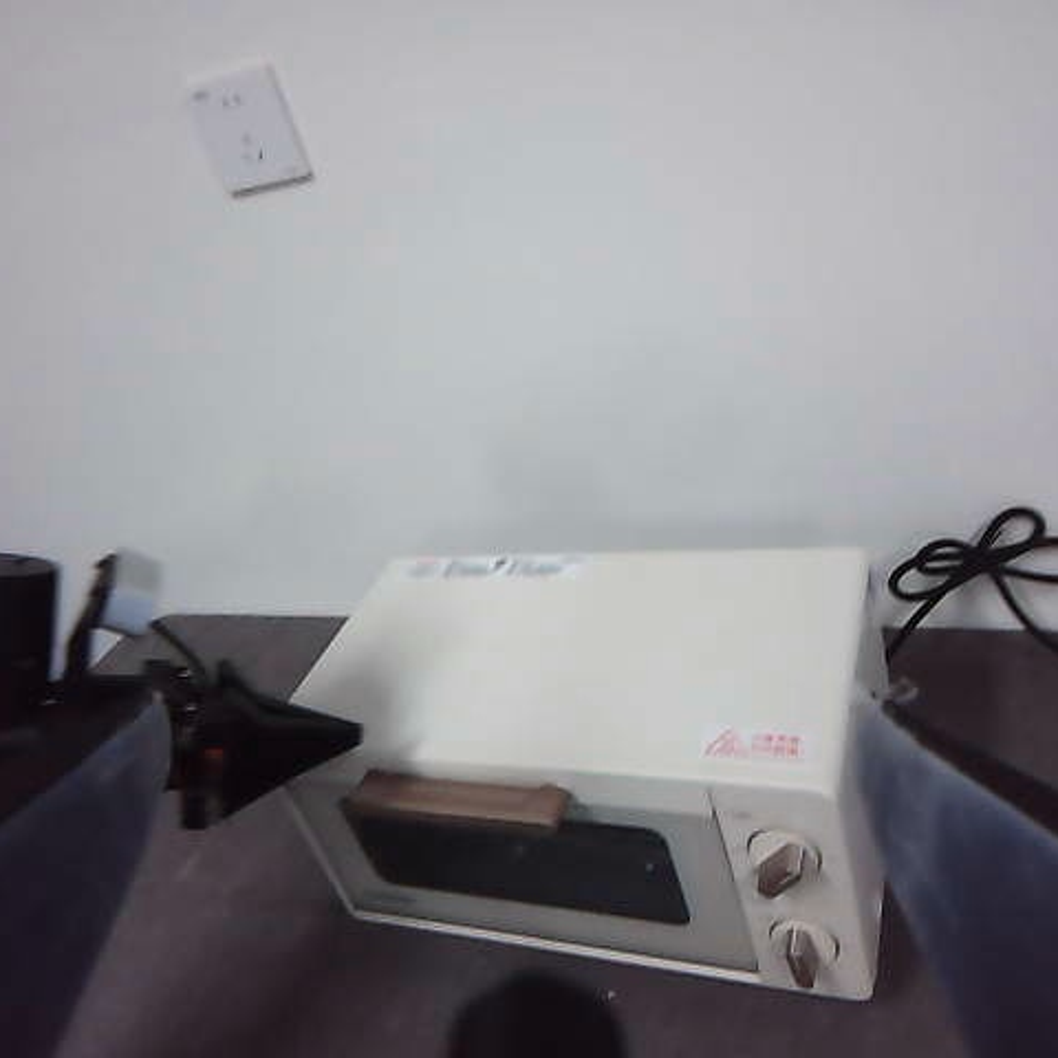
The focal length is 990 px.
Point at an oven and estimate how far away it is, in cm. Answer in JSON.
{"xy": [618, 748], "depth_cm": 54.4}
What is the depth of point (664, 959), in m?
0.62
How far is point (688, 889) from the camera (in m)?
0.57
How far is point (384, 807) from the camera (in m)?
0.58
